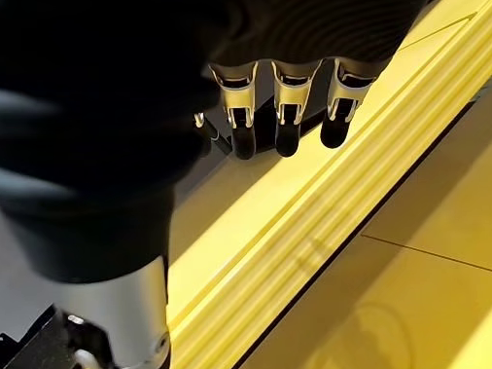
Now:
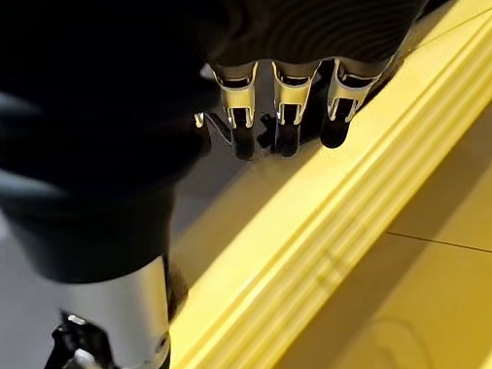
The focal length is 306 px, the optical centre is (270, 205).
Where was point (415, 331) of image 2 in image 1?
[381, 338]
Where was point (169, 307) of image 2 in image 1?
hidden
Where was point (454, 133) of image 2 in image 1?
[413, 152]
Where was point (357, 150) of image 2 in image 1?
[312, 165]
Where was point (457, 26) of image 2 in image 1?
[429, 35]
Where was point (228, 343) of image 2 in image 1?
hidden
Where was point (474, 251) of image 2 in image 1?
[444, 259]
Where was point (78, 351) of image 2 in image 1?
on the gripper
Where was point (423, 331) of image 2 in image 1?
[388, 338]
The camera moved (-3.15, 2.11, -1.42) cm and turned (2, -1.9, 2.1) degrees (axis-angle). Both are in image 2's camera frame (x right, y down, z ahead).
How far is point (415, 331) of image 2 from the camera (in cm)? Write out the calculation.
In image 1: (381, 338)
Lens distortion: small
Corrected for the turn = (381, 338) rotated by (-2, 1.9, -2.1) degrees = (400, 348)
Parallax in y = 348 - 331 = 17 px
Pixels from centre = 348 - 205 = 143 px
Depth = (focal length · move down - pixels from centre · move ahead) / parallax = (306 · 2.11 - 143 · (-1.42)) / 17 = (645.66 - (-203.06)) / 17 = 848.72 / 17 = 49.9 cm
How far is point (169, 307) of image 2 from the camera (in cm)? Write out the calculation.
In image 1: hidden, so can't triangulate
Estimated depth ≈ 30.7 cm
